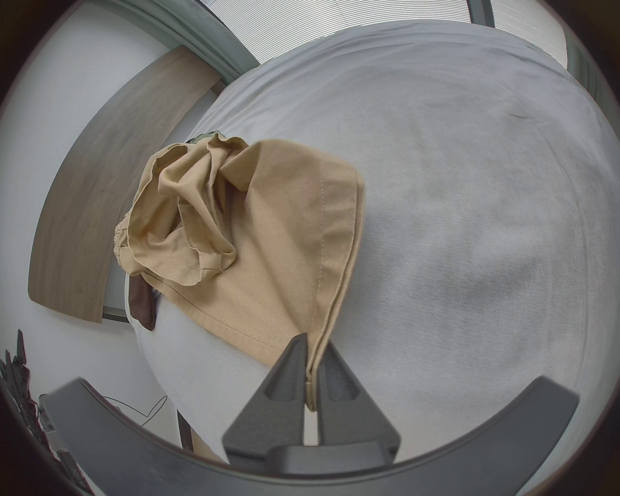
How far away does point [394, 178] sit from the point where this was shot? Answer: That's 0.12 m.
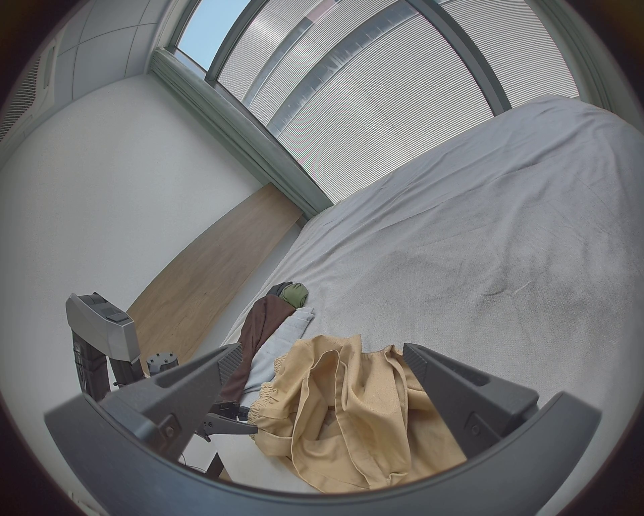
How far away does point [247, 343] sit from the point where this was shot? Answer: That's 0.51 m.
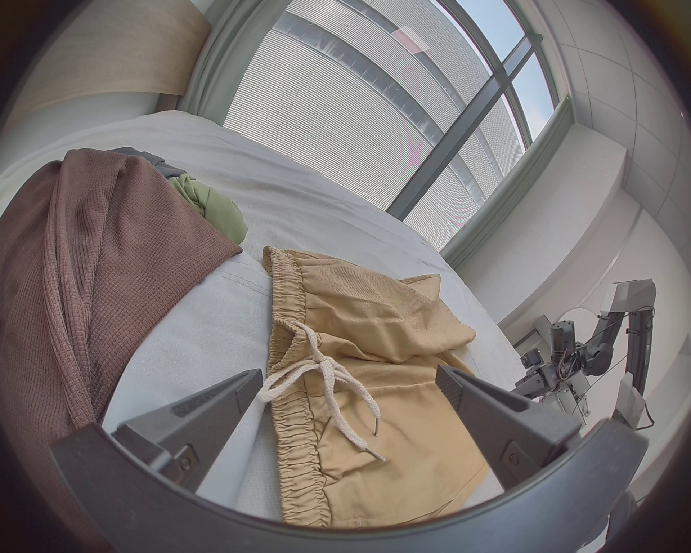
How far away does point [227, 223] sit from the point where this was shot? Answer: That's 0.19 m.
